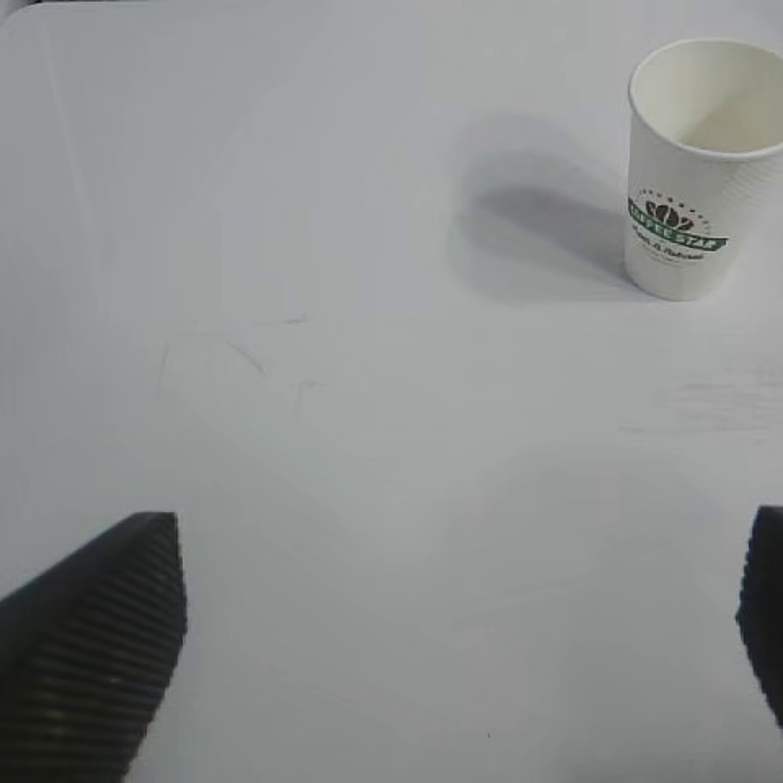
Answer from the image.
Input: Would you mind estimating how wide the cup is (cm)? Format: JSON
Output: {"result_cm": 7.0}
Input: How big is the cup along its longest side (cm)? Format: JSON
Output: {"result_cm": 13.2}
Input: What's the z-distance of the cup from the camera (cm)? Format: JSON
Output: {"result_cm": 37.3}
